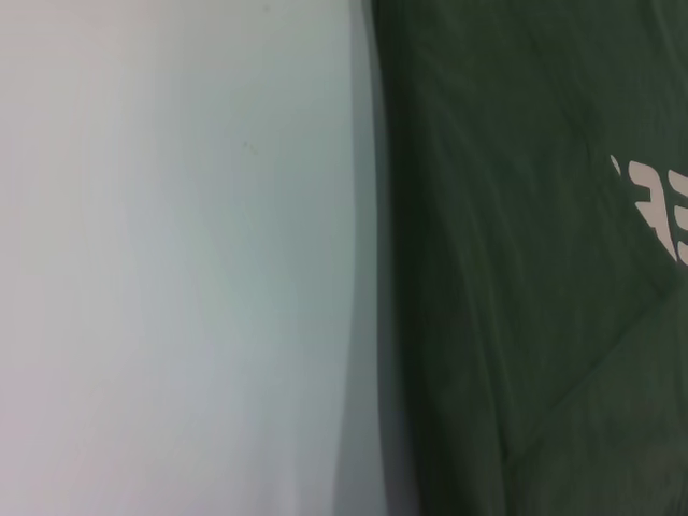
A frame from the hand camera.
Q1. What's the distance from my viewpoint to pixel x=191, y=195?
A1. It's 17.6 cm away.

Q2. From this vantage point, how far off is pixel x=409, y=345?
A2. Approximately 21.4 cm.

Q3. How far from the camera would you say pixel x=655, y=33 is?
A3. 37.0 cm.

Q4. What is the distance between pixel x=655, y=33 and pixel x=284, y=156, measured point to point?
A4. Looks like 27.7 cm.

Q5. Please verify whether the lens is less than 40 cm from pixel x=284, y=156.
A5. yes

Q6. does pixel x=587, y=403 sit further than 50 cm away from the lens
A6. no

